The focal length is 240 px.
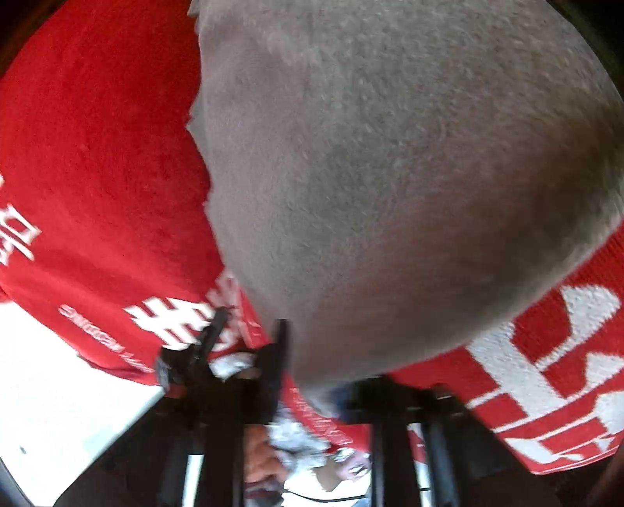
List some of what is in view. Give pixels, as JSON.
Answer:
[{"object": "grey garment", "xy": [390, 175]}, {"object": "red blanket", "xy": [98, 175]}]

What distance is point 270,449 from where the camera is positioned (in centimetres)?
19.3

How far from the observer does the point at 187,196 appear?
0.284 m

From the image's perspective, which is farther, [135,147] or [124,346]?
[124,346]

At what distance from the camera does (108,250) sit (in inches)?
10.34

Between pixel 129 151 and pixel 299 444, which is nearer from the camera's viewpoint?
pixel 129 151

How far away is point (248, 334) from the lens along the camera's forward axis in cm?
61.9

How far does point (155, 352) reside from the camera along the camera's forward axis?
1.871ft

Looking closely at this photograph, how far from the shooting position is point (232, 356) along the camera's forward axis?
0.733 meters

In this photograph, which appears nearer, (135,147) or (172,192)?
(135,147)

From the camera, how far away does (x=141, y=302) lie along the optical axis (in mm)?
402

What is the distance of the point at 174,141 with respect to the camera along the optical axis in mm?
218

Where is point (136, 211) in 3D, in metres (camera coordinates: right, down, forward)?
(-0.211, -0.067, 0.238)

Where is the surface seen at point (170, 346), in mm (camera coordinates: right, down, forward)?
(-383, 229, 572)

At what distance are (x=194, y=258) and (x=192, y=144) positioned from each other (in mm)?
189

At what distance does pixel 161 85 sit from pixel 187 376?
281mm

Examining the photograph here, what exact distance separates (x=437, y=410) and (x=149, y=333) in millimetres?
623

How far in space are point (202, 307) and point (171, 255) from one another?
0.173 m
